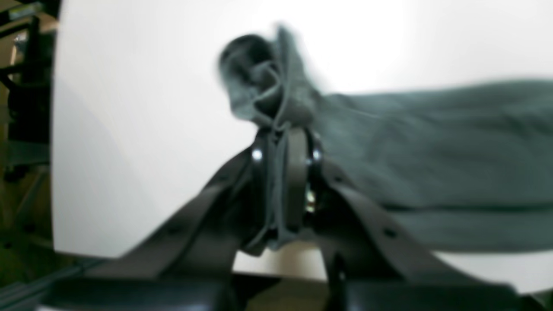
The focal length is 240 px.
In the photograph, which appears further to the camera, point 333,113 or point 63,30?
point 63,30

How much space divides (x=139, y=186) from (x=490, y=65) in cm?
32.5

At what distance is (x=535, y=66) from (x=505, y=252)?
0.444 feet

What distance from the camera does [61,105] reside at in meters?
0.263

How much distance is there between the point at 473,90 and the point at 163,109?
0.264 meters

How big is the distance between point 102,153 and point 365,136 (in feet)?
0.876

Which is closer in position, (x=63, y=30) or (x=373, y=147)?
(x=373, y=147)

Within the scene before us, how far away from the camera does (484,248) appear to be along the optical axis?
16.3 centimetres

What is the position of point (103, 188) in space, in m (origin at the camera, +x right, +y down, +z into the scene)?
(-0.192, 0.033, 0.251)

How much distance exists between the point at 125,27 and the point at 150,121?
4.23 inches

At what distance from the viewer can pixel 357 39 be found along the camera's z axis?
195 mm

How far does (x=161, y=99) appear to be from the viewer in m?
0.232

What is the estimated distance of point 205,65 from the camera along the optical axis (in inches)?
8.73

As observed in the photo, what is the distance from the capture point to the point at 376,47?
191 mm

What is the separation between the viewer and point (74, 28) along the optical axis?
26.2cm

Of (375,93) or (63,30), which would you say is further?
(63,30)

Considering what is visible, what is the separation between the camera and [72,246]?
0.263m

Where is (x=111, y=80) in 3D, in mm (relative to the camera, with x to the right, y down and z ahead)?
(-180, -82, 247)

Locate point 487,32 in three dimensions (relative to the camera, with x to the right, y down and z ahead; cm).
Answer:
(15.6, -9.5, 17.4)

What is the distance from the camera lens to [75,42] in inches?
10.24

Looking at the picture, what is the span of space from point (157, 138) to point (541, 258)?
12.88 inches
